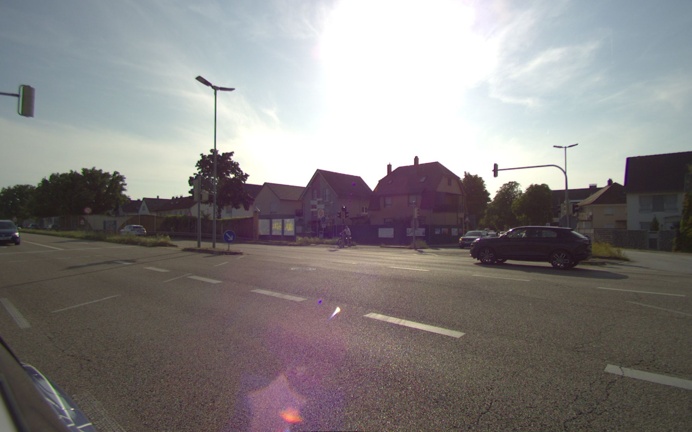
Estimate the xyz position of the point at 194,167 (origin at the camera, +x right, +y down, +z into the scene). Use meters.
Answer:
(-19.83, -6.27, 48.91)

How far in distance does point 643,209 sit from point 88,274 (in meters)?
47.6

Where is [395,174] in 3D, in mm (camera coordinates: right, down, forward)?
(8157, -5760, 53175)

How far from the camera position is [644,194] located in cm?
3746

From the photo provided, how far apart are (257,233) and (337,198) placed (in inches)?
924

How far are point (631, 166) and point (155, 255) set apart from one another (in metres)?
49.2

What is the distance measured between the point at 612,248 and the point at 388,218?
37775 mm

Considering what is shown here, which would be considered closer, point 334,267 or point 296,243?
point 334,267

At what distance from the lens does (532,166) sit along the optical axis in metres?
22.3

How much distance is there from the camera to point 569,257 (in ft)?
41.9

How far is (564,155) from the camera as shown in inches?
1161

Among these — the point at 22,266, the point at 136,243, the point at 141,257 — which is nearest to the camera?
the point at 22,266

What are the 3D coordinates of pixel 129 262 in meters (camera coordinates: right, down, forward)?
(-7.80, 1.71, 13.32)

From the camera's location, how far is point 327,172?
6046cm

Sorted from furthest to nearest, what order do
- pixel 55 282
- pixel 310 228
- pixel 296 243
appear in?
pixel 310 228 > pixel 296 243 > pixel 55 282

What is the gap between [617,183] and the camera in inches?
2477

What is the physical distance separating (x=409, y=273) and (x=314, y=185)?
165 ft

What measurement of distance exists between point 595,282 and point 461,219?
126ft

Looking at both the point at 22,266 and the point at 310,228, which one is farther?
the point at 310,228

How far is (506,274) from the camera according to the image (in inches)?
423

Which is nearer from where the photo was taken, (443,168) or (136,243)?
(136,243)

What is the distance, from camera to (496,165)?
24.0 metres

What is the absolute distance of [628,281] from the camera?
9.47 m
